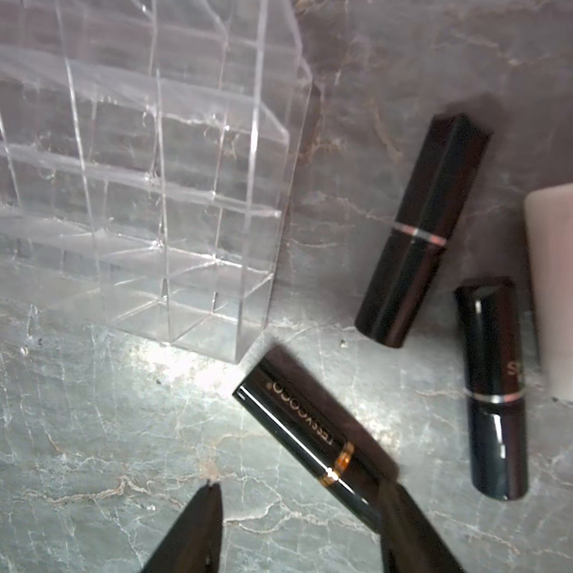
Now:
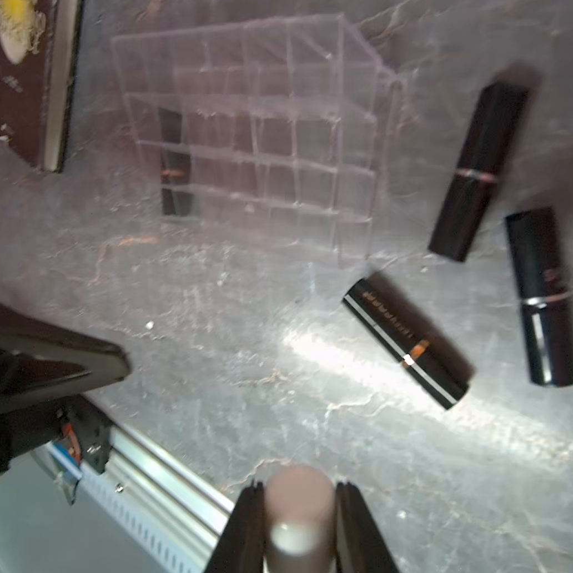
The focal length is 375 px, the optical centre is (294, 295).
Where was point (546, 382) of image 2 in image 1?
[500, 496]
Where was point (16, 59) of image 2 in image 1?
out of view
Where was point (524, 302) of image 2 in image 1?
[474, 397]
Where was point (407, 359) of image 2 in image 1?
[330, 473]
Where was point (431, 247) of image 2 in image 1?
[359, 323]
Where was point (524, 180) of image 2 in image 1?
[470, 242]
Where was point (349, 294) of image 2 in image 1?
[247, 384]
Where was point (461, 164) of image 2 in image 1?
[402, 217]
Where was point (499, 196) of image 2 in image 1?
[445, 262]
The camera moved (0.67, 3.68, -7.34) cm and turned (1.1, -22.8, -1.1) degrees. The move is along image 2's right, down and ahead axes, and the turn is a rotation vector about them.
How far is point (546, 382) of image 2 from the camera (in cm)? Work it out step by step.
Match in image 1: (500, 496)
Lens distortion: small, but non-square pixels can throw off triangulation
Depth ≈ 17.2 cm
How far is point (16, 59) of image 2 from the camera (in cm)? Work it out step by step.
Match in image 1: out of view, so can't triangulate
Depth ≈ 36.6 cm
